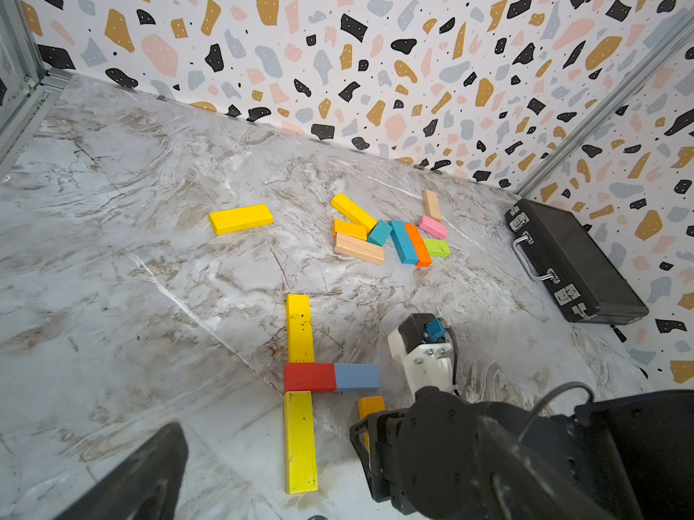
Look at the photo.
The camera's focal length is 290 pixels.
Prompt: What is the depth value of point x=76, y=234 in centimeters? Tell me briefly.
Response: Somewhere near 33.2 centimeters.

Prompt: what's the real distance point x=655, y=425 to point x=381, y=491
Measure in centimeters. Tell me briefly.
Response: roughly 18.6 centimeters

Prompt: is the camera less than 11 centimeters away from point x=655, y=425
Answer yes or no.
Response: no

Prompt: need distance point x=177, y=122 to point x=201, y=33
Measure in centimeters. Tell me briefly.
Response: Close to 15.0 centimeters.

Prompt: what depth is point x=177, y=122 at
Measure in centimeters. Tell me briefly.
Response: I'd say 51.2 centimeters.

